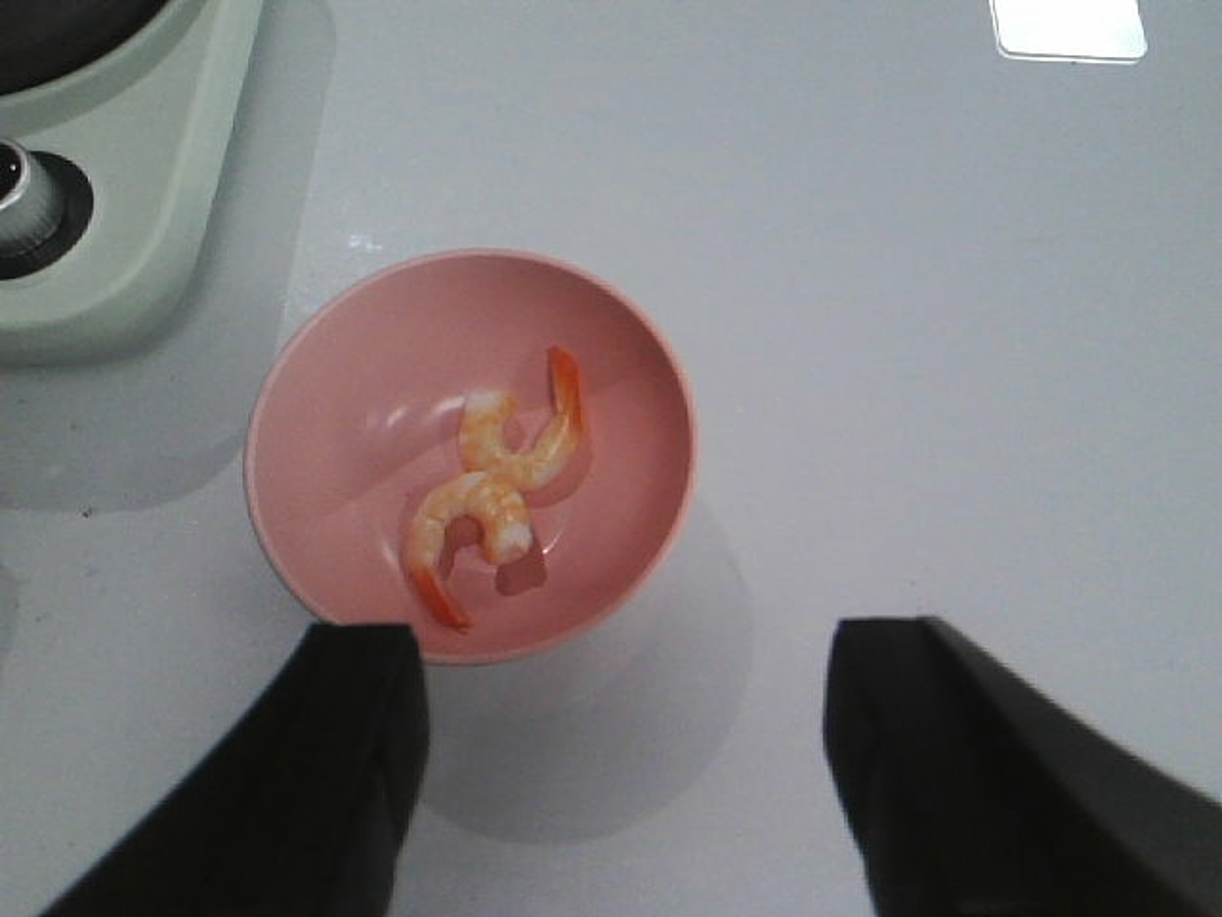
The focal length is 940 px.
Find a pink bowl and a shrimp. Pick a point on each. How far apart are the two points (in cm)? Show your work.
Pink bowl: pixel (354, 425), depth: about 31.8 cm
Shrimp: pixel (531, 467), depth: about 32.7 cm
Difference across the image: about 6.1 cm
Depth difference = 32.7 - 31.8 = 0.9 cm
Straight-line distance = sqrt(difference across the image^2 + depth difference^2) = sqrt(6.1^2 + 0.9^2) = 6.2 cm
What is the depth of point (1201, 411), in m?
0.36
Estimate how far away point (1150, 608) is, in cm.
32.5
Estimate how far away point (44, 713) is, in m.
0.31
